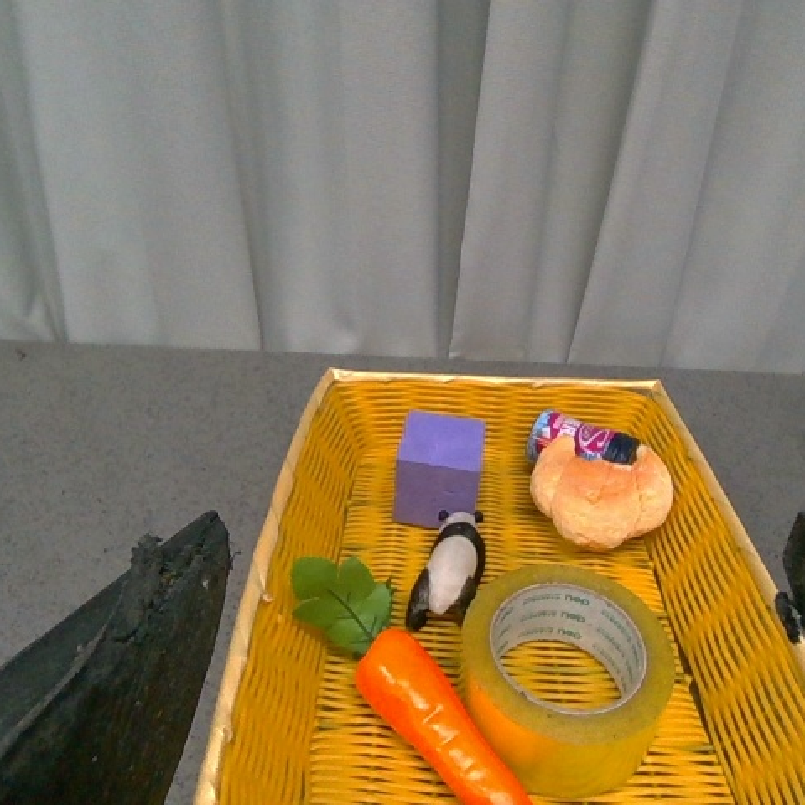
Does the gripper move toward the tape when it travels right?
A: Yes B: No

A: Yes

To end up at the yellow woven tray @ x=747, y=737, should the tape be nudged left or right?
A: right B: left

A: right

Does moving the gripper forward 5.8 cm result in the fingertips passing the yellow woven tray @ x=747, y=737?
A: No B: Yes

A: No

